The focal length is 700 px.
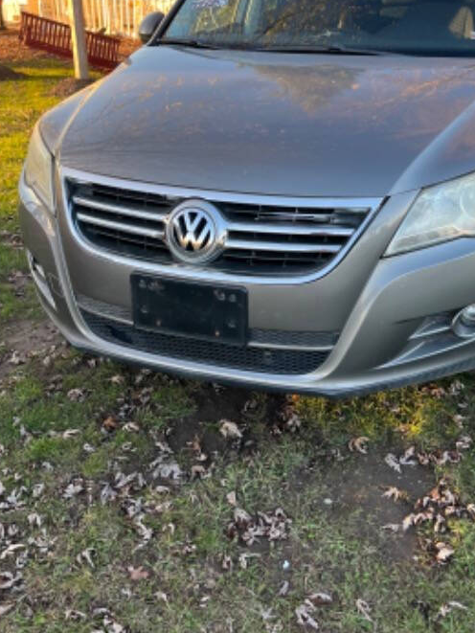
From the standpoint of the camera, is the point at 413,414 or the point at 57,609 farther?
the point at 413,414

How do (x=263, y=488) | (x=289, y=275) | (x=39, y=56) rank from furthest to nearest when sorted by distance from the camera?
1. (x=39, y=56)
2. (x=263, y=488)
3. (x=289, y=275)

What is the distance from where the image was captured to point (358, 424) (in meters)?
2.97

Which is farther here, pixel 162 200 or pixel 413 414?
pixel 413 414

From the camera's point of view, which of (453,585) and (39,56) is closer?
(453,585)

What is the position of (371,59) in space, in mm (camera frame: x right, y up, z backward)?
(579, 1111, -2939)

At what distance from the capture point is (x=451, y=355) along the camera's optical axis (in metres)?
2.40

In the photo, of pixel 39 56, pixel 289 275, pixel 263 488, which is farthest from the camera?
pixel 39 56

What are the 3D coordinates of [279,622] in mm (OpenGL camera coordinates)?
(127, -923, -2179)

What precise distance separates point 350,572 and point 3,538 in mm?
1192

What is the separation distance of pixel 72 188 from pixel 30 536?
4.06 ft

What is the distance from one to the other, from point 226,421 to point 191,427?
0.15 metres

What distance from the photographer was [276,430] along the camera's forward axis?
9.70ft

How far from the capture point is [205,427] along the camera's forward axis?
2.99m

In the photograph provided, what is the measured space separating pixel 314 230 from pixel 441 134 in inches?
22.8

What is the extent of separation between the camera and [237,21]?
3.53 m

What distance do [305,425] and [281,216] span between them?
1125 millimetres

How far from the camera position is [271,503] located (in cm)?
260

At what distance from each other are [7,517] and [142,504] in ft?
1.58

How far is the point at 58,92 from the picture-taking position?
33.9ft

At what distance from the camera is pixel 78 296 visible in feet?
8.58

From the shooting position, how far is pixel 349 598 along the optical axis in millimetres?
2235

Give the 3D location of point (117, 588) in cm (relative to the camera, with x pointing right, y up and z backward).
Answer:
(-38, -87, -231)
